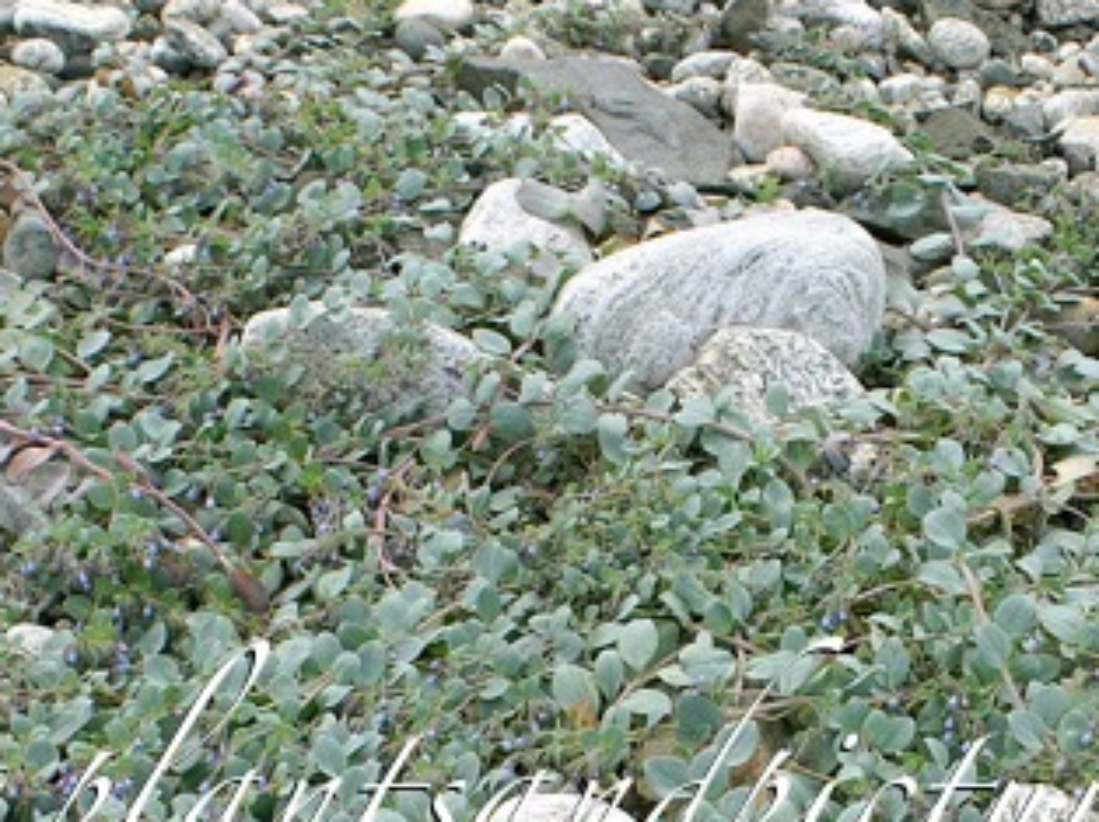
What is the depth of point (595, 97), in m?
3.053
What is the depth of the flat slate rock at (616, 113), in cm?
308.0
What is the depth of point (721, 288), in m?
2.434
